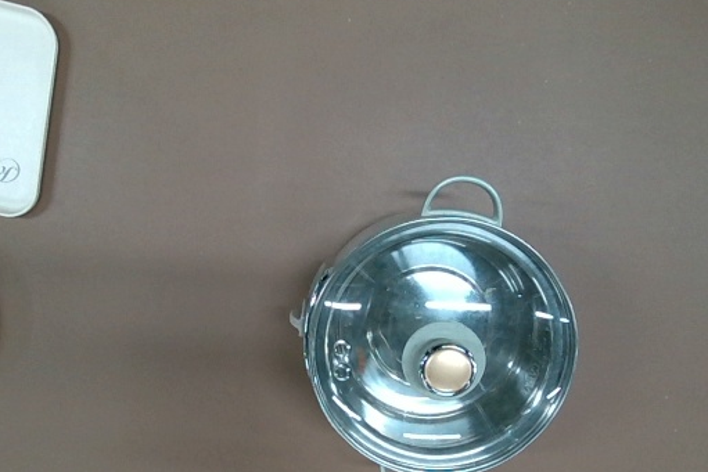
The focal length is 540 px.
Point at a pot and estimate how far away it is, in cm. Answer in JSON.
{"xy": [438, 331], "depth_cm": 44.2}
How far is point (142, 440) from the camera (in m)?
0.653
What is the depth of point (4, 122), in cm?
58.1
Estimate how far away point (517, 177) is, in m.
0.582
